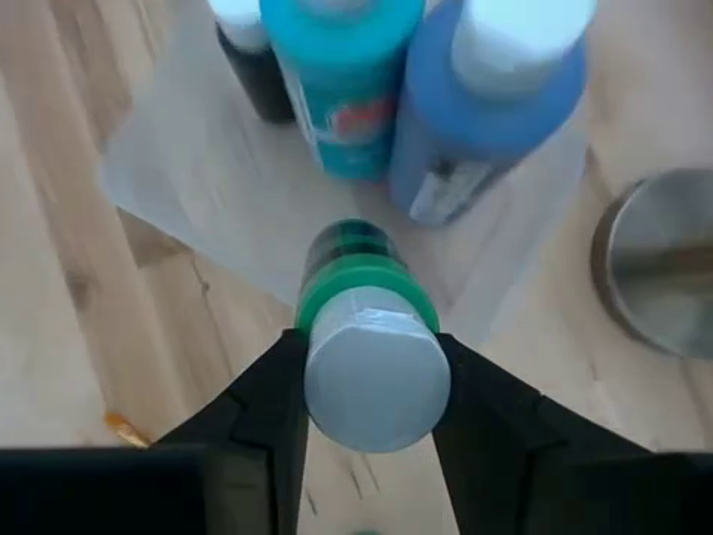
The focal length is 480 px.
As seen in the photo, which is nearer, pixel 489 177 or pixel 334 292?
pixel 334 292

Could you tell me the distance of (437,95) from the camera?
0.132m

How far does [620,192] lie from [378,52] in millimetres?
191

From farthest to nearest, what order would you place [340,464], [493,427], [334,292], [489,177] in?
1. [340,464]
2. [489,177]
3. [334,292]
4. [493,427]

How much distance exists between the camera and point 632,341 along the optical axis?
0.265 meters

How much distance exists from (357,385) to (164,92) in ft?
0.850

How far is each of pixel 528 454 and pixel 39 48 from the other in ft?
1.151

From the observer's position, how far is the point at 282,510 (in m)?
0.072

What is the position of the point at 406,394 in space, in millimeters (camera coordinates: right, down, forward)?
(9, 23, 86)

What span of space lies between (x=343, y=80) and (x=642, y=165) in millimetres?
202

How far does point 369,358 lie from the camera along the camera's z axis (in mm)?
85

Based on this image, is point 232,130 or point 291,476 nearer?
point 291,476

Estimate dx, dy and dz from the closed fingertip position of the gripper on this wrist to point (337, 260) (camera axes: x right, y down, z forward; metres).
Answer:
(-0.008, -0.021, 0.013)

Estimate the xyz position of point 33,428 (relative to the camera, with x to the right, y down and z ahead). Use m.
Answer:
(-0.189, 0.094, 0.267)

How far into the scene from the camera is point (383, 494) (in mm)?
261

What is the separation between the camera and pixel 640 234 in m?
0.251

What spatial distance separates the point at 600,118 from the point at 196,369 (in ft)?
0.872

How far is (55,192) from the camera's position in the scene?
277 millimetres

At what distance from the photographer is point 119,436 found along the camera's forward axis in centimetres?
26.5

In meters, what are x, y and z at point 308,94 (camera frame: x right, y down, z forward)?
(-0.017, -0.059, 0.162)

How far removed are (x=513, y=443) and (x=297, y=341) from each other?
0.047 metres

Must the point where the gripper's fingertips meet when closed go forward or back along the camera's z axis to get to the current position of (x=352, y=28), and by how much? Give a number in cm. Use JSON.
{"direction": "forward", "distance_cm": 2.9}

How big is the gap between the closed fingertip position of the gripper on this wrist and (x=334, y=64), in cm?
8.5

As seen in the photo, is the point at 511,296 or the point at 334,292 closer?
the point at 334,292

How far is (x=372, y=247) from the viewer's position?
0.133 m

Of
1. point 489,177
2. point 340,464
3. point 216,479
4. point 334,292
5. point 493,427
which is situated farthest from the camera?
point 340,464

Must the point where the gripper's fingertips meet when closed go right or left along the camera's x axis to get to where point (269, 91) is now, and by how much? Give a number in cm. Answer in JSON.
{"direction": "left", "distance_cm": 4.6}
